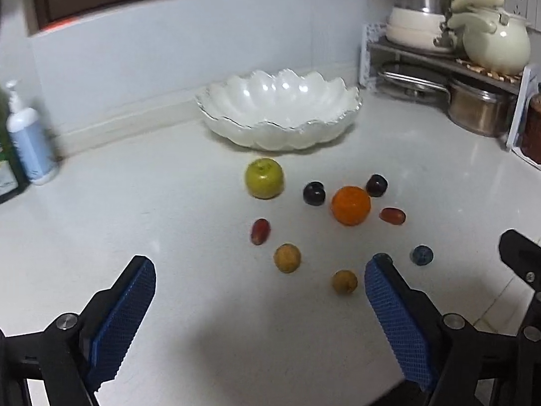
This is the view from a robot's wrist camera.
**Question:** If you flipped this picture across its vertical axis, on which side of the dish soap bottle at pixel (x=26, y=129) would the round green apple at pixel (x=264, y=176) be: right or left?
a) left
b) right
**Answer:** a)

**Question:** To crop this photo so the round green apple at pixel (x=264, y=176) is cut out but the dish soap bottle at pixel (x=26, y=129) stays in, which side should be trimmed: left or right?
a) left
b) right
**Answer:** b)

